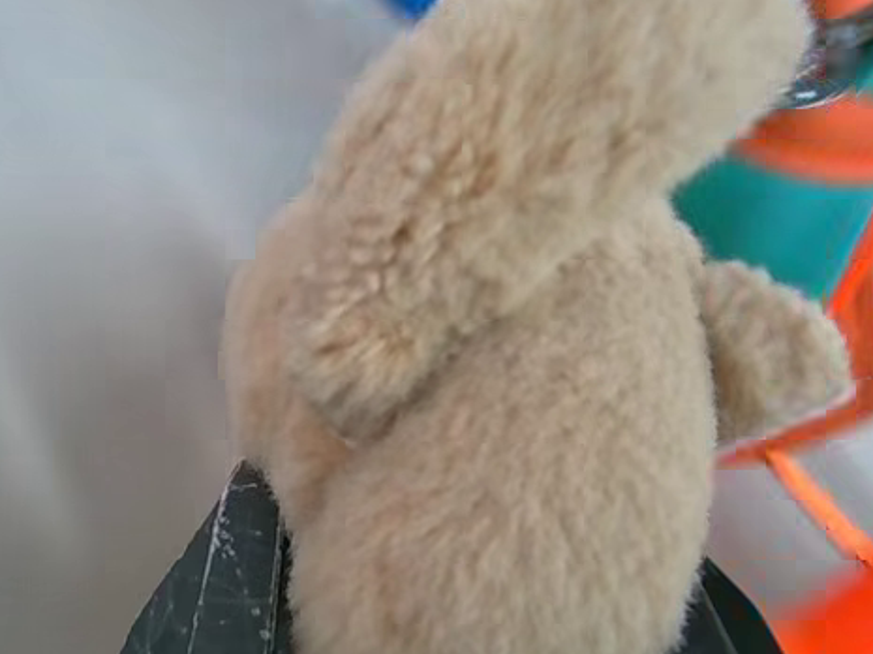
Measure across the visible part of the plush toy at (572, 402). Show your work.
Actual size ≈ 6.2 cm
Edge pixels: (237, 442), (847, 371)
Apparent size = √((847 - 237)² + (442 - 371)²) = 614 px
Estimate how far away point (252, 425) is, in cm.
7.7
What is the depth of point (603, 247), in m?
0.063
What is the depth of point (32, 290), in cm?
17.3
